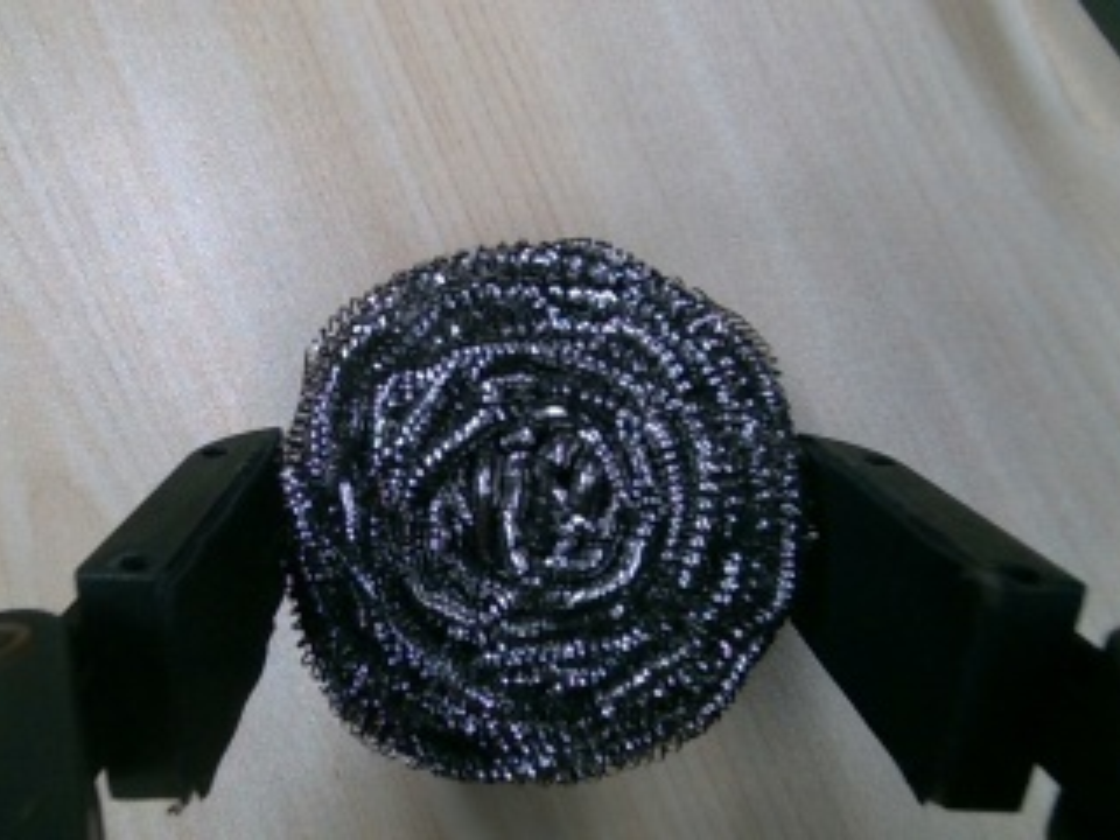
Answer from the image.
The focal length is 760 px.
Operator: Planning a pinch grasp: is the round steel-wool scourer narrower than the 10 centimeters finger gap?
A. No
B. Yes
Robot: B
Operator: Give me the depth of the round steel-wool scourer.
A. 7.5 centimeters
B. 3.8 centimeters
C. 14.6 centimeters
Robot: A
